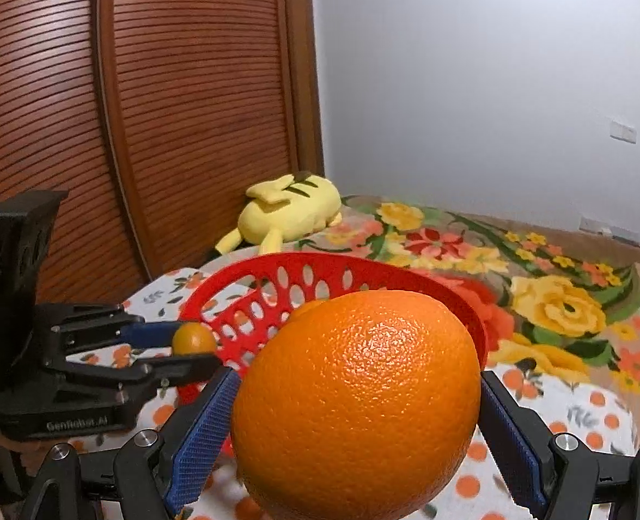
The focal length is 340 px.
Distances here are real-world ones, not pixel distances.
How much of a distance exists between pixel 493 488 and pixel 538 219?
1.989 metres

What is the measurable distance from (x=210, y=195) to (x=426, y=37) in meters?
1.577

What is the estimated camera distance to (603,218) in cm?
144.8

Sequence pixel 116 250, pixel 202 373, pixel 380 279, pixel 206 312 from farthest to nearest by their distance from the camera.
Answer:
pixel 116 250
pixel 206 312
pixel 380 279
pixel 202 373

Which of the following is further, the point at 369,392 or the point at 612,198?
the point at 612,198

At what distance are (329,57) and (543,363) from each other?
2.199 metres

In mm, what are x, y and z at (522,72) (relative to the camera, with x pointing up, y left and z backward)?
(1066, -1071, -1388)

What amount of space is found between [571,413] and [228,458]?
12.79 inches

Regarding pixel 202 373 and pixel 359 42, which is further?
pixel 359 42

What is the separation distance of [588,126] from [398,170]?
1.265 m

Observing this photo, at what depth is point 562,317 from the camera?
2.314ft

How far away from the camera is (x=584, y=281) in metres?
0.814

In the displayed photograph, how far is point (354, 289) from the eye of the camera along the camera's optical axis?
13.80 inches

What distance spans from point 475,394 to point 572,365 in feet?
2.353

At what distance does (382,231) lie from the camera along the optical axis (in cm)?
122.4

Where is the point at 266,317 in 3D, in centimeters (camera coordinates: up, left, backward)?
(-5.8, 5.6, -33.9)

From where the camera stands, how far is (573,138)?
4.544ft

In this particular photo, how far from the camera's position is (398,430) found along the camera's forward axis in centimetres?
7.4

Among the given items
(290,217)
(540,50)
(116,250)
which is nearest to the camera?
(116,250)

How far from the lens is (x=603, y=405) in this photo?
22.3cm

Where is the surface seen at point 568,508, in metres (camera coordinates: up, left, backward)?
(-0.049, -0.048, -0.038)

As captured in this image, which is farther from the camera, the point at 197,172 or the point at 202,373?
the point at 197,172

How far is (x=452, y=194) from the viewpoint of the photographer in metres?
1.998
